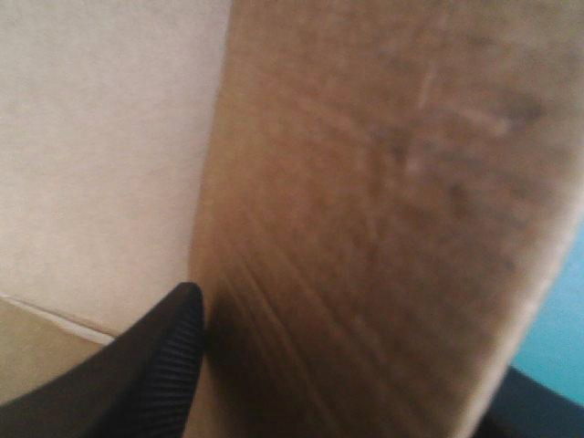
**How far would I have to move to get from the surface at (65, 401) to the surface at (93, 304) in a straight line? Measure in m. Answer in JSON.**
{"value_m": 0.137}

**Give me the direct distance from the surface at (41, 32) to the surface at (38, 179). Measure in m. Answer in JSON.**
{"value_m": 0.056}

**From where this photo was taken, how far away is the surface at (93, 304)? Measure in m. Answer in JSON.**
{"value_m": 0.193}

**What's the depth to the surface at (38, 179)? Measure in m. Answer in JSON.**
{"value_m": 0.182}

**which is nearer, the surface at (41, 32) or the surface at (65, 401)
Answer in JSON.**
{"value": "surface at (65, 401)"}

